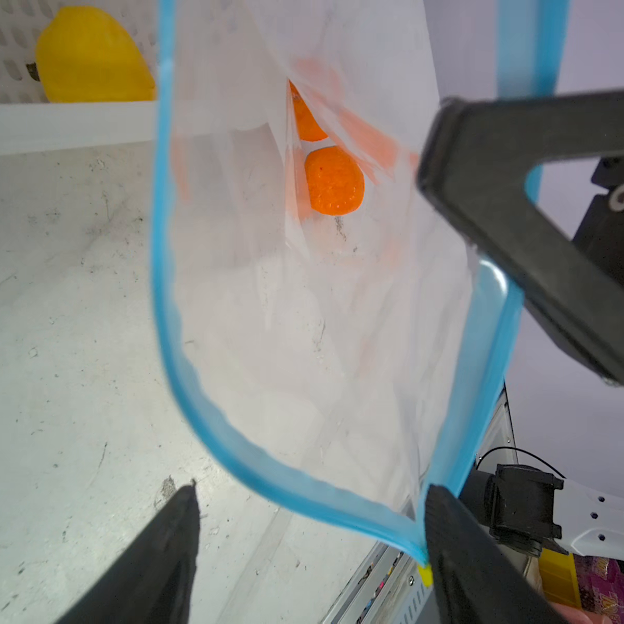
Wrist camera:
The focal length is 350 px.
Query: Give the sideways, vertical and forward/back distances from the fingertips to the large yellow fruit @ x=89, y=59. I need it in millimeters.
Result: left 108 mm; up 112 mm; forward 142 mm
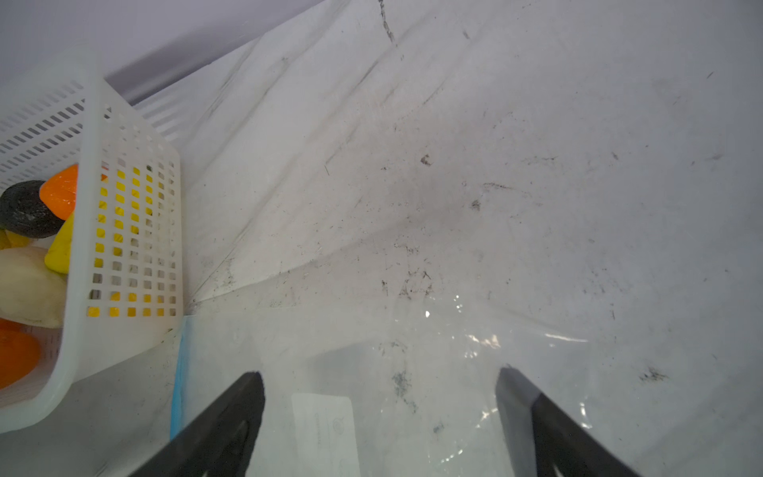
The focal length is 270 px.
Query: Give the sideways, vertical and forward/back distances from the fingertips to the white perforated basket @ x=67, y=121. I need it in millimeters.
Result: left 288 mm; up 61 mm; forward 210 mm
